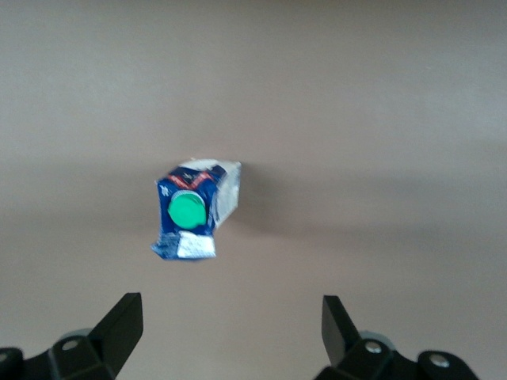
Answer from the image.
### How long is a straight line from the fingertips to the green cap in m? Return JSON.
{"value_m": 0.130}

